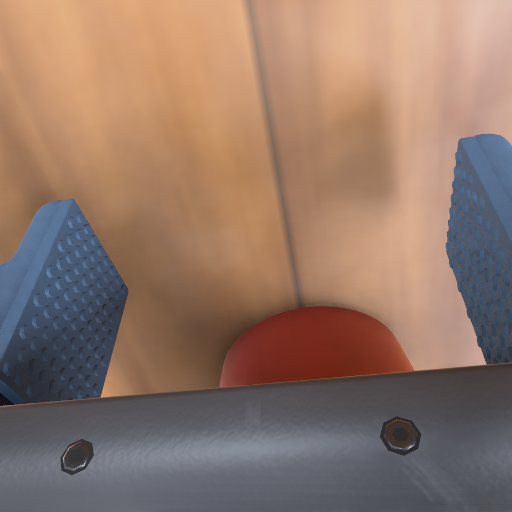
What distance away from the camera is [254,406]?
2.60 inches

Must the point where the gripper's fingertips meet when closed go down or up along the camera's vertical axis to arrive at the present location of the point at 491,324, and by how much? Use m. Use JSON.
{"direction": "down", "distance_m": 0.023}

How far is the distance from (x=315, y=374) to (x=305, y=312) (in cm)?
3.1

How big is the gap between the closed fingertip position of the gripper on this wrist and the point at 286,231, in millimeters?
28

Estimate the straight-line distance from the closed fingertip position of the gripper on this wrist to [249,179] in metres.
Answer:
0.022

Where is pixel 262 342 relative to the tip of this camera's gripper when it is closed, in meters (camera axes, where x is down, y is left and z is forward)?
(0.039, 0.001, 0.040)

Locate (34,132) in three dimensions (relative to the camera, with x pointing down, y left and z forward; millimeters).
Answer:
(-34, 61, 134)

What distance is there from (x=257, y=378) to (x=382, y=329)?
0.053m

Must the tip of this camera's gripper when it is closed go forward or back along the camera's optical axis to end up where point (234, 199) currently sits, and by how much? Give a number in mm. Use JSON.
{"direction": "forward", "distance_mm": 19}

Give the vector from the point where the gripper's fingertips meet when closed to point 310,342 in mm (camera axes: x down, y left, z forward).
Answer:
(37, -15, 31)

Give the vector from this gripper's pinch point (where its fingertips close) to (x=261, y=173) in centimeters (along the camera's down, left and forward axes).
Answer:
(-1.6, 0.2, 1.4)

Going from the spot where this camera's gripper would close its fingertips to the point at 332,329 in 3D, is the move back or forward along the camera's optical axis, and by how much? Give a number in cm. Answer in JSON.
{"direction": "forward", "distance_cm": 3.6}

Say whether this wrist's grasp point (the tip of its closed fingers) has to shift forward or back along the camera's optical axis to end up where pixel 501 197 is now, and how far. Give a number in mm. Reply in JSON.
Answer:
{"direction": "back", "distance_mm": 37}

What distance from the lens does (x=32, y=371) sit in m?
0.099

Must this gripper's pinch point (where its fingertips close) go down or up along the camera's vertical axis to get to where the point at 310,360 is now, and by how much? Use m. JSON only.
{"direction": "down", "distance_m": 0.042}

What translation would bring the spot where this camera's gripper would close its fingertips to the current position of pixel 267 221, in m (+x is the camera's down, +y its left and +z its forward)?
(-0.003, 0.000, 0.024)

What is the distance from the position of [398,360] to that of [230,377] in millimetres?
59

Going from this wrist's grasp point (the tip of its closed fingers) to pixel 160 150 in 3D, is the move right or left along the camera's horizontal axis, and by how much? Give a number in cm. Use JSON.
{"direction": "left", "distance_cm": 3.1}

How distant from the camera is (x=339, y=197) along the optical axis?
0.496 ft

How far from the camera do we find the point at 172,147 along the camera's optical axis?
13.8 centimetres
